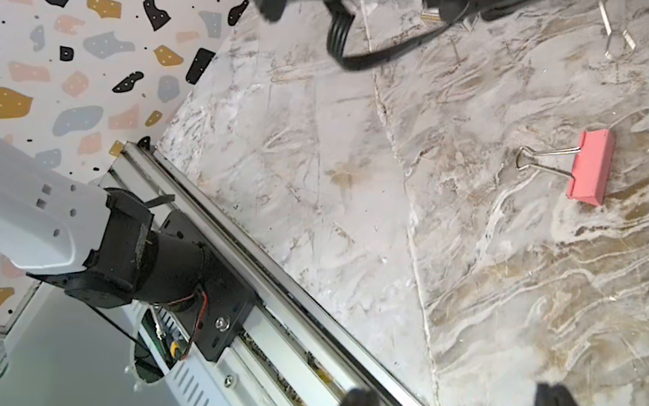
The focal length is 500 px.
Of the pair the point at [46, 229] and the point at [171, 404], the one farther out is the point at [171, 404].
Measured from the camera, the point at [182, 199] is 69 cm away.
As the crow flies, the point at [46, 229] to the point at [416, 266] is 28 cm.
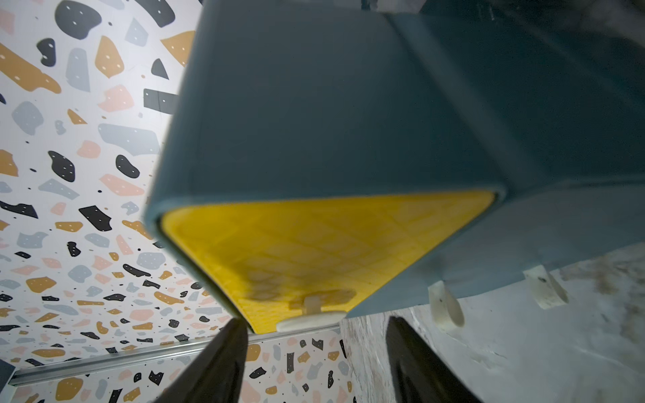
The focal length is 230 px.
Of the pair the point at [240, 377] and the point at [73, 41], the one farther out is the point at [73, 41].
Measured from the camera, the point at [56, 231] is 39 cm away.
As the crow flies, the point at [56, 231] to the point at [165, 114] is 31 cm.
